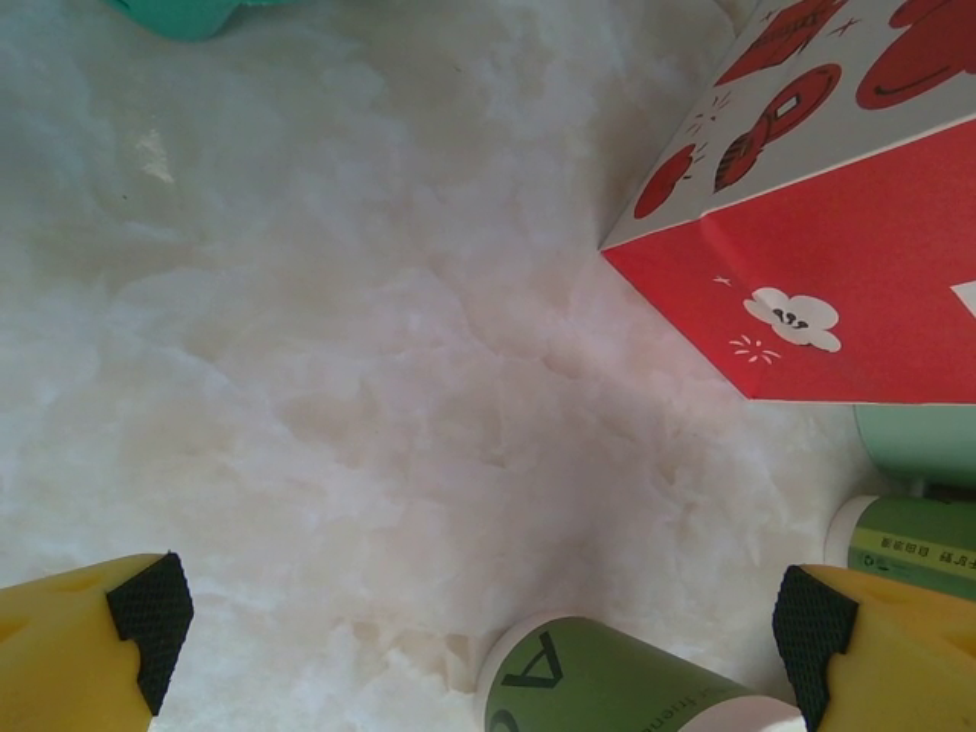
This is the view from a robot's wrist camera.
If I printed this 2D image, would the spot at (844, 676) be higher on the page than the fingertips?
no

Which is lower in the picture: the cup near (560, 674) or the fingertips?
the cup near (560, 674)

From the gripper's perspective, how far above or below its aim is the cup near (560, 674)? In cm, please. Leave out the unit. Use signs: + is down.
+10.0

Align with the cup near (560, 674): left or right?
right

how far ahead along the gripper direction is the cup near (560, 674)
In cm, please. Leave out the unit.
6.0

